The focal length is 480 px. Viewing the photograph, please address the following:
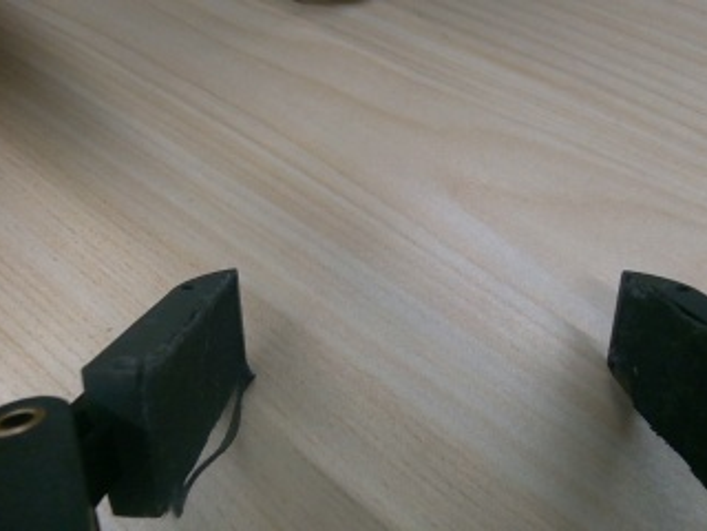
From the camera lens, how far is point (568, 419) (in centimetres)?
9.5

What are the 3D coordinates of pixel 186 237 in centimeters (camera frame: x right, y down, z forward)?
(-4.1, -0.7, 12.3)

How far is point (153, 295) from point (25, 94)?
0.087 meters

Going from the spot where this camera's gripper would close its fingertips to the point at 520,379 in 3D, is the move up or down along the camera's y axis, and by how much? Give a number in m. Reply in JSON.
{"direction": "down", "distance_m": 0.018}

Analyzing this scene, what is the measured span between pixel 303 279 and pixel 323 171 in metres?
0.033

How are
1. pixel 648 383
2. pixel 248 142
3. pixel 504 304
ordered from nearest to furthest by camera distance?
pixel 648 383 < pixel 504 304 < pixel 248 142

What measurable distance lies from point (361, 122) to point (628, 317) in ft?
0.291

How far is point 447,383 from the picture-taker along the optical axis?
10.1 centimetres

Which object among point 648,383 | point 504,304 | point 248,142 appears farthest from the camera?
point 248,142

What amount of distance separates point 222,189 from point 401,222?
0.158ft

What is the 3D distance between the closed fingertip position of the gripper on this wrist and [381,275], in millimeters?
11

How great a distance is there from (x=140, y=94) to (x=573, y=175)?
0.128 meters

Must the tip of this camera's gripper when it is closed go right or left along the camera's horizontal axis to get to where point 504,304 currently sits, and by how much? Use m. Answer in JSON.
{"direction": "right", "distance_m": 0.018}

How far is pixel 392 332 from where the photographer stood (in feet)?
0.351

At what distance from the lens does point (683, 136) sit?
0.129 m

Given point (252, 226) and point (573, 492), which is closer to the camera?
point (573, 492)

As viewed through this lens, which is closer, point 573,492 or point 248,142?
point 573,492

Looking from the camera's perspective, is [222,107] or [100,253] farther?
[222,107]

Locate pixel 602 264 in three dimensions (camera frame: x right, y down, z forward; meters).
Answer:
(0.060, 0.000, 0.112)

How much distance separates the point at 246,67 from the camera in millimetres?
151

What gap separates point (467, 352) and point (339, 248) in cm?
3.9

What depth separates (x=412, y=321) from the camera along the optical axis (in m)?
0.108

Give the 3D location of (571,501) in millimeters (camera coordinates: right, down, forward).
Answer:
(41, 45, 88)

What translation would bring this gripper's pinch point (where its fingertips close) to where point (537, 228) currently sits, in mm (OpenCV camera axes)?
(30, -16, 6)

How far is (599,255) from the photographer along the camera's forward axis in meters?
0.113

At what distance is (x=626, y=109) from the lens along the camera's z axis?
13.5cm

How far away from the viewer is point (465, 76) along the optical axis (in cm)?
14.5
